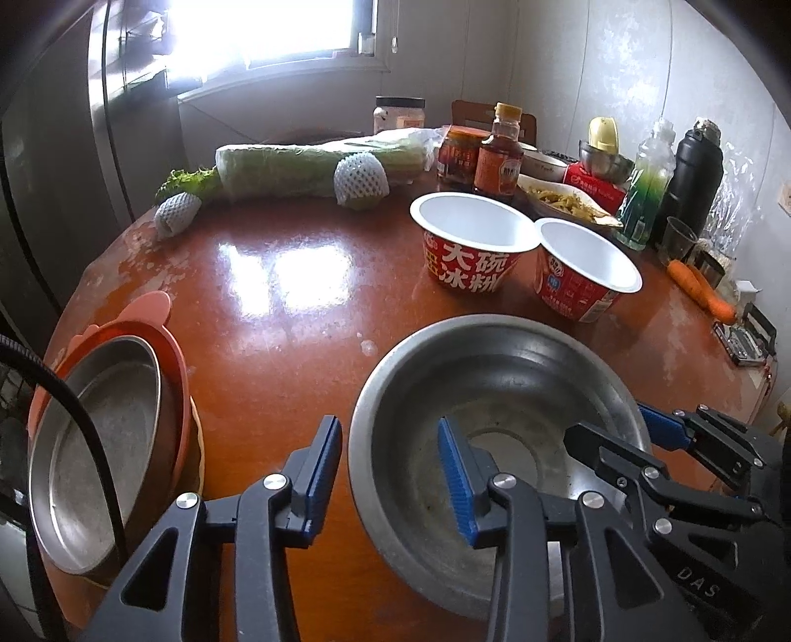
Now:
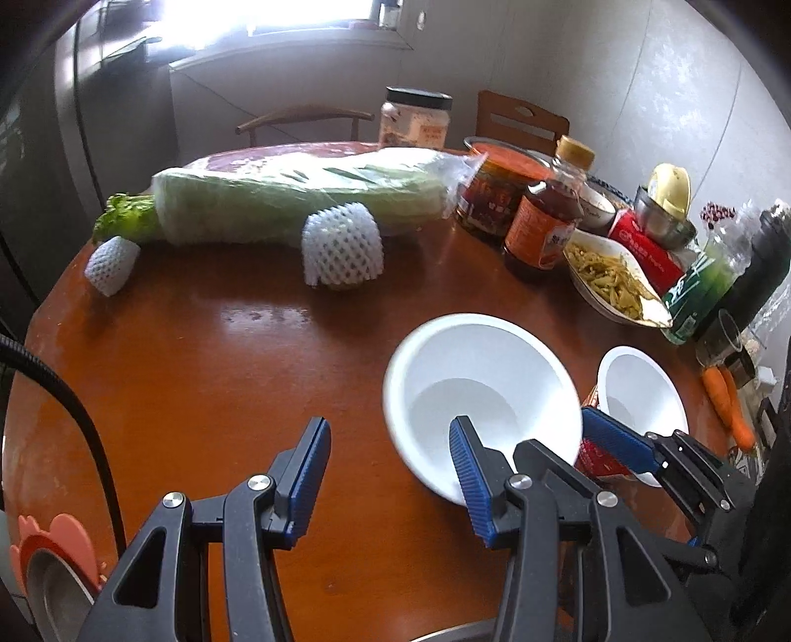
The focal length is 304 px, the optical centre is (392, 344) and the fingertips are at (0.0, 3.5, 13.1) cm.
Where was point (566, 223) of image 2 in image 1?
[512, 158]
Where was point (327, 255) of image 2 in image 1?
[352, 179]
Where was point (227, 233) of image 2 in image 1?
[273, 188]
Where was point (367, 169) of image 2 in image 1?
[371, 141]
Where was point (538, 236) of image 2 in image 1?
[494, 170]
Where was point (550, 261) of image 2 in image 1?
[508, 189]
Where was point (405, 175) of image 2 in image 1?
[396, 141]
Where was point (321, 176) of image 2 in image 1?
[341, 146]
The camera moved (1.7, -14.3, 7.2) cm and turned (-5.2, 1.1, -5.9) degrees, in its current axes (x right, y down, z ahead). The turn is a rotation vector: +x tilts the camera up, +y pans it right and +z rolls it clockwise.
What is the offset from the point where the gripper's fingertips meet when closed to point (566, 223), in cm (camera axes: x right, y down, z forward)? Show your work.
Match in image 1: (512, 158)
Lens distortion: too large to triangulate
Depth ~ 22.8 cm
Right of the camera ~ 15.8 cm
Down from the camera ~ -11.0 cm
Offset = (right, down, depth) - fingertips = (15.8, -11.0, 22.8) - (0.0, 3.5, 13.1) = (15.8, -14.5, 9.7) cm
Between the fingers? no
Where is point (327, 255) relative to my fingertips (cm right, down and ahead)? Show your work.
Match in image 1: (352, 179)
Lens distortion: too large to triangulate
Depth ~ 20.2 cm
Right of the camera ~ -4.6 cm
Down from the camera ~ -6.2 cm
Offset = (right, down, depth) - fingertips = (-4.6, -6.2, 20.2) - (0.0, 3.5, 13.1) = (-4.6, -9.7, 7.1) cm
Between the fingers? no
